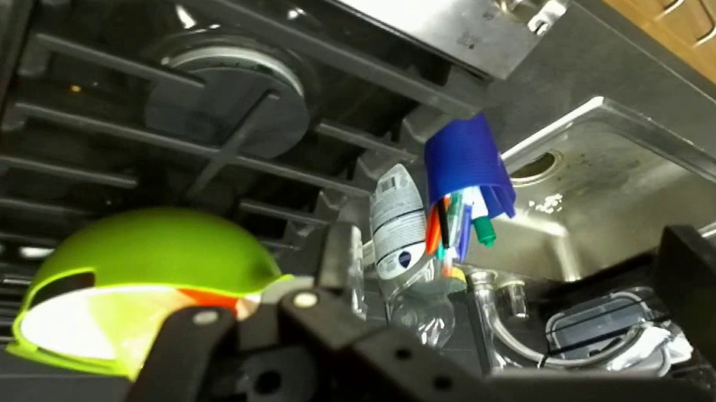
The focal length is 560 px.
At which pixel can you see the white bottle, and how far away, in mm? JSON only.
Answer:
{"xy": [397, 213], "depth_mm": 547}

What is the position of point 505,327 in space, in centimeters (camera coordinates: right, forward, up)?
(24.5, 91.3, -21.0)

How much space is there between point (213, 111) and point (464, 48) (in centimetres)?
16.6

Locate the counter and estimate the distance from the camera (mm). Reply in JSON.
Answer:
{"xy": [573, 61], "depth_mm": 481}

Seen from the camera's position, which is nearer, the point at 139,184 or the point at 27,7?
the point at 27,7

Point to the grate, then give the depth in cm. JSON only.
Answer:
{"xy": [108, 130], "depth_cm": 34.6}

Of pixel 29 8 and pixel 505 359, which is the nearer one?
pixel 29 8

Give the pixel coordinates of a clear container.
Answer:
(588,324)

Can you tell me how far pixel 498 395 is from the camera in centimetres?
8.1

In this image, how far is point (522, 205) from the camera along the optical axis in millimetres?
1024

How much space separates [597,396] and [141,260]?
32.6cm

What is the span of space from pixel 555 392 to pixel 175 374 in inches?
2.45

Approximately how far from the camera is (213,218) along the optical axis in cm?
41.9

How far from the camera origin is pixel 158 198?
0.433m

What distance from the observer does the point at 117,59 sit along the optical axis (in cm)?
29.7

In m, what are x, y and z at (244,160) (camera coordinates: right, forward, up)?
(-0.076, 0.388, 0.028)

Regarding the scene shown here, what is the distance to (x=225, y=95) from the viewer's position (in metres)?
0.359

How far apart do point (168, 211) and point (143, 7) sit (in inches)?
6.07

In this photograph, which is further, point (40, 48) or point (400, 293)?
point (400, 293)

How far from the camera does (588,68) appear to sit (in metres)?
0.492

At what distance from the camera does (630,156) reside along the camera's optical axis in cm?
90.6

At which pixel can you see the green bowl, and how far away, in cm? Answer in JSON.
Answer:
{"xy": [169, 245], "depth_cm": 37.5}
